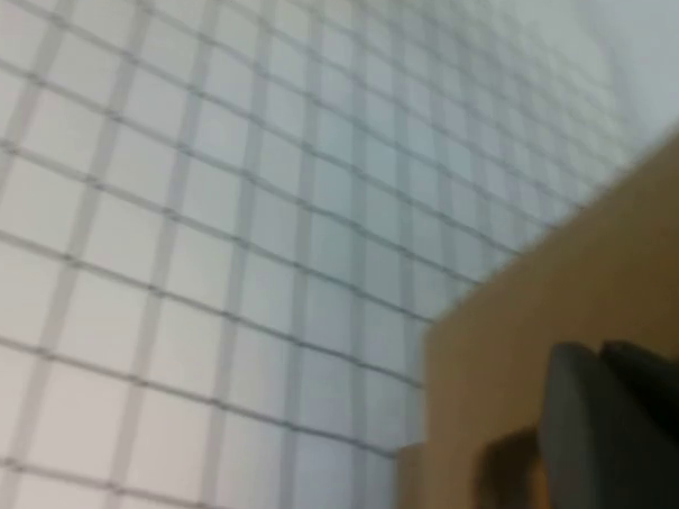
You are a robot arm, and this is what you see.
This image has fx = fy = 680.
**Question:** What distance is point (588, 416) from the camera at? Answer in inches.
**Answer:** 3.6 inches

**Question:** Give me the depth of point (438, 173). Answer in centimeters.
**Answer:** 53.3 centimeters

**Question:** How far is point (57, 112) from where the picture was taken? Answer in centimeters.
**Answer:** 35.4 centimeters

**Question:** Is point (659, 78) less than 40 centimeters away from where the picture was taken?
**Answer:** no

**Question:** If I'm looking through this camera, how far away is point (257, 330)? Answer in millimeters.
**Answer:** 361 millimeters

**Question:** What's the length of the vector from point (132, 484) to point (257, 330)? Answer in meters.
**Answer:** 0.102 meters

